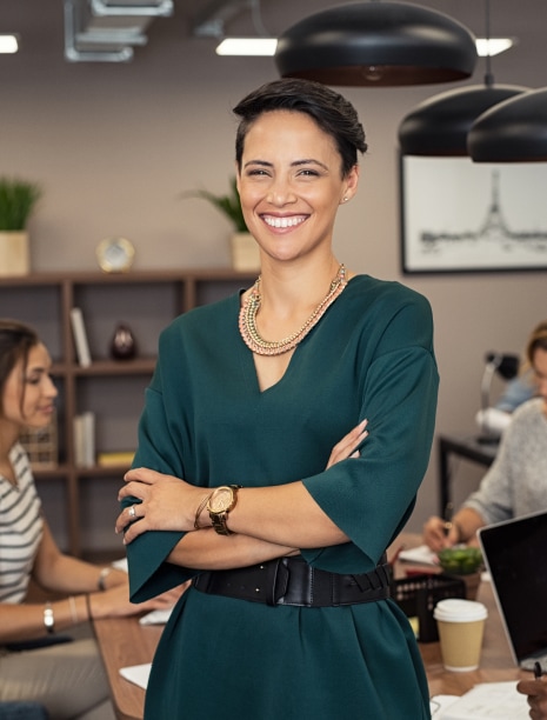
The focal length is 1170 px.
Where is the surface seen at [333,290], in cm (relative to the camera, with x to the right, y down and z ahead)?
(9, -10, 168)

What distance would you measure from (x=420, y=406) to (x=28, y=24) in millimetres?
5252

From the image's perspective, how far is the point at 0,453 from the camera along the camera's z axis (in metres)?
3.23

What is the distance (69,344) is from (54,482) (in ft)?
2.63

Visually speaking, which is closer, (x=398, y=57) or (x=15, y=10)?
(x=398, y=57)

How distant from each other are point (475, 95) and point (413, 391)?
1605mm

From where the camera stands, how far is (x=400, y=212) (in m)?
6.68

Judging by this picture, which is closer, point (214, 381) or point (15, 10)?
point (214, 381)

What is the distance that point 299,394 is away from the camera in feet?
5.17

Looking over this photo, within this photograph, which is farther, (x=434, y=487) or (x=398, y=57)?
(x=434, y=487)

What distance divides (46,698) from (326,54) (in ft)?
5.91

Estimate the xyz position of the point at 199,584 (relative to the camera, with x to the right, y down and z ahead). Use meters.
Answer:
(-0.10, 0.31, 1.64)

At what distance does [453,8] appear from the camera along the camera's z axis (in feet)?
21.6

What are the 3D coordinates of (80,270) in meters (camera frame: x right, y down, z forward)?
(-1.05, -0.49, 6.38)

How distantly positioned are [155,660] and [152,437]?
32 cm

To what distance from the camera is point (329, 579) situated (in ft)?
5.05

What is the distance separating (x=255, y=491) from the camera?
1.56 metres

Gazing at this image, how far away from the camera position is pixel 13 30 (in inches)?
245

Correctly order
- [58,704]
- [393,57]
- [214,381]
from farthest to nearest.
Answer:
[58,704]
[393,57]
[214,381]

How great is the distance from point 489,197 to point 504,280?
19.4 inches

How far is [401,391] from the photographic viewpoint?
5.03 feet

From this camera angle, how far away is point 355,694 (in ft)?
4.99

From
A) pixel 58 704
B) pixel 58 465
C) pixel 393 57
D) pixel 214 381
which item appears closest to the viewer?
pixel 214 381
